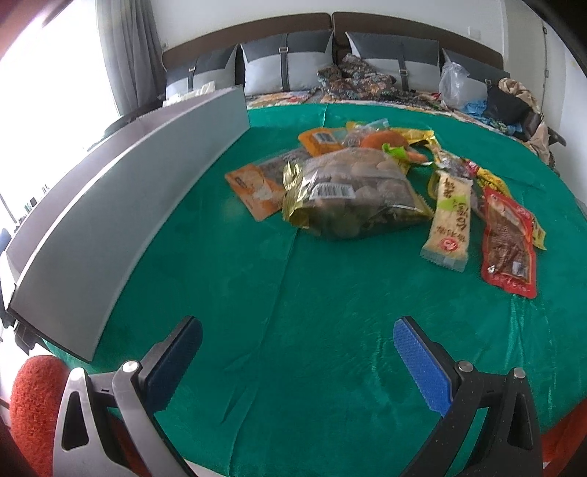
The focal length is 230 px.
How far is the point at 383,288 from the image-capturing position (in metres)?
0.151

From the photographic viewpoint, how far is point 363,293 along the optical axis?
0.150m

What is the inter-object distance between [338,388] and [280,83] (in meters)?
1.388

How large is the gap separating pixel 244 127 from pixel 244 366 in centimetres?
41.6

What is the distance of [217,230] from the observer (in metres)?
0.211

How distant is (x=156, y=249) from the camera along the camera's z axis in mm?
204

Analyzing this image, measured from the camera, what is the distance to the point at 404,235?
18.1cm

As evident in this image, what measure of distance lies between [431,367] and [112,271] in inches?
9.67

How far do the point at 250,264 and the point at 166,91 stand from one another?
185.4cm

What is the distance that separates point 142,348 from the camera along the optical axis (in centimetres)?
13.3

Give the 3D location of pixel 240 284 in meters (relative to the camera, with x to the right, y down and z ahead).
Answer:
(-0.042, 0.025, 0.166)

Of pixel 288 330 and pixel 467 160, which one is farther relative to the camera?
pixel 467 160

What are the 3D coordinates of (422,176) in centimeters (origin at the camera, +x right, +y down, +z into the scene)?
(15.4, -9.2, 23.4)

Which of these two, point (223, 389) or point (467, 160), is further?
point (467, 160)

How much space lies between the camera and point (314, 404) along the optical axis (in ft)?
0.347

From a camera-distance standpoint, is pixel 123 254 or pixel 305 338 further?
pixel 123 254

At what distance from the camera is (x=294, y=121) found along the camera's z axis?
0.417m

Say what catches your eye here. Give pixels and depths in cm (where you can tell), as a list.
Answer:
- long pale bar-shaped pack [449,220]: 15.6 cm
- desk [294,330]: 13.8 cm
- long grey box [121,206]: 16.6 cm
- glossy red pouch [508,242]
- flat orange packet [253,187]: 24.4 cm
